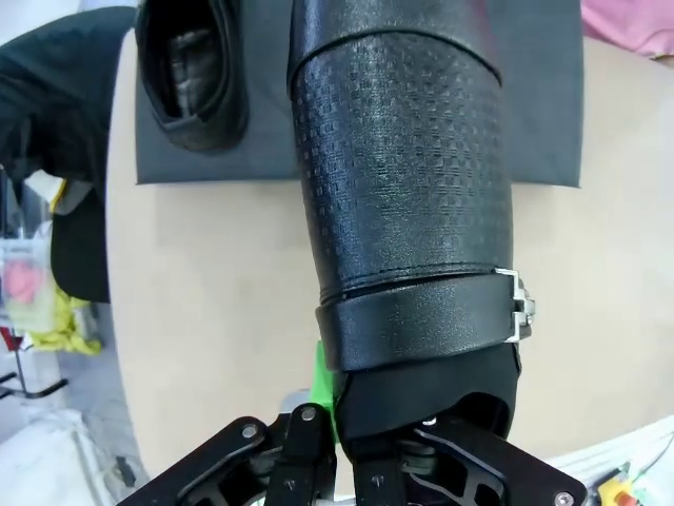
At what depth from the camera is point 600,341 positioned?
419mm

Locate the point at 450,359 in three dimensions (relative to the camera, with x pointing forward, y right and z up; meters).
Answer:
(0.095, 0.030, -0.026)

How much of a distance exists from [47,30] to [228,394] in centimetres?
74.6

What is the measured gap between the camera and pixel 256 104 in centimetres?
30.5

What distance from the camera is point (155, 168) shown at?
0.316 meters

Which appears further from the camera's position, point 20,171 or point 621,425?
point 20,171

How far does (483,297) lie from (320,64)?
80 millimetres

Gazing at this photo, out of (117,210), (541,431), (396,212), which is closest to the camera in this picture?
(396,212)

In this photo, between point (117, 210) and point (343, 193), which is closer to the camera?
point (343, 193)

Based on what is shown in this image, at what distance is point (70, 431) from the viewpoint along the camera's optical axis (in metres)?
1.269

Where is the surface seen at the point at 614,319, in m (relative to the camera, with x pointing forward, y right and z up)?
(0.419, 0.375, -0.082)

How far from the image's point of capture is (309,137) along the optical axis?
10.9 cm

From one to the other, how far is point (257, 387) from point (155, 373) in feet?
0.395

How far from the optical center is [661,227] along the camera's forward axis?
41.6cm

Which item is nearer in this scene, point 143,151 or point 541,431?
point 143,151

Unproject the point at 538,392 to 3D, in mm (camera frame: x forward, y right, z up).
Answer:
(418, 255, -168)

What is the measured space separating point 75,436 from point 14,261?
0.789 metres

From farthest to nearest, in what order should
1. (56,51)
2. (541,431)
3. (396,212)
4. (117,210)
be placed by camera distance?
(56,51), (541,431), (117,210), (396,212)

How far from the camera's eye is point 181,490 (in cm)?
8.1

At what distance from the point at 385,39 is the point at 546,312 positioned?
41.5 centimetres

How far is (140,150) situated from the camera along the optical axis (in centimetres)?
31.2

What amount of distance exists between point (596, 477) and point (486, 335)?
0.836 meters

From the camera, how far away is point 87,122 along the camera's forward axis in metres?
0.624
